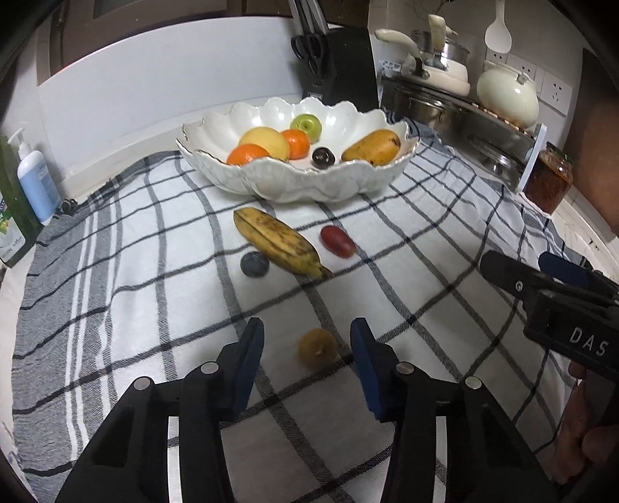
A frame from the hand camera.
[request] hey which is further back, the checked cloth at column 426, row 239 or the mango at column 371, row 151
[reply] The mango
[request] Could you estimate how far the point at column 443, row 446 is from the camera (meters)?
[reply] About 0.092 meters
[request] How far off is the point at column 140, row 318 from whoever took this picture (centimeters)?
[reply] About 14.0 centimeters
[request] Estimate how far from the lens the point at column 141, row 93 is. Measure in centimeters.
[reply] About 25.0 centimeters
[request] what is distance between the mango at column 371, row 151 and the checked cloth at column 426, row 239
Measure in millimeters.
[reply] About 118 millimeters
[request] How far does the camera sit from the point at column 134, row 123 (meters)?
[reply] About 0.280 meters
